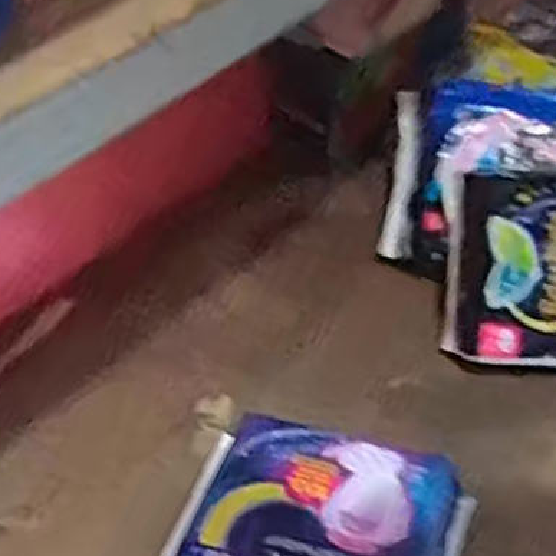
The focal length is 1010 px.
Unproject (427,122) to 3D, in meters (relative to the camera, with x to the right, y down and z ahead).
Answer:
(0.128, -0.131, 0.869)

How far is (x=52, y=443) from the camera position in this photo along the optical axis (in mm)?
791

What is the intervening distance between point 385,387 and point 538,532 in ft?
0.587

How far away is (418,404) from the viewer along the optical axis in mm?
819

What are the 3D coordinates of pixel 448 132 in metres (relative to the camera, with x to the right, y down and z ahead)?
(0.145, -0.121, 0.859)

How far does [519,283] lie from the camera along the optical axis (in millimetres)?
768

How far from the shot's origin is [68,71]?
15.18 inches

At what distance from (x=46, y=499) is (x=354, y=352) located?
10.76 inches

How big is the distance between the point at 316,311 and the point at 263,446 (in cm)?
19.8

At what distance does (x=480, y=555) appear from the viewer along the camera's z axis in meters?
0.690

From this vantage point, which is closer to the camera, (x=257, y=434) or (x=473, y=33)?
(x=257, y=434)

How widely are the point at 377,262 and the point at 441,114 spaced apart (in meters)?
0.138

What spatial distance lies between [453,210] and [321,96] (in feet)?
0.687

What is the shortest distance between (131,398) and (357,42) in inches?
15.96

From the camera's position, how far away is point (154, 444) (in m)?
0.788

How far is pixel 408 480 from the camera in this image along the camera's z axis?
65.4cm

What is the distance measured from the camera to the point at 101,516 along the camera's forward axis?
0.744 meters

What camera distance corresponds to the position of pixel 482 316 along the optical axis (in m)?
0.788

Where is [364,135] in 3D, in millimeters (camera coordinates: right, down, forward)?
(82, -131, 959)
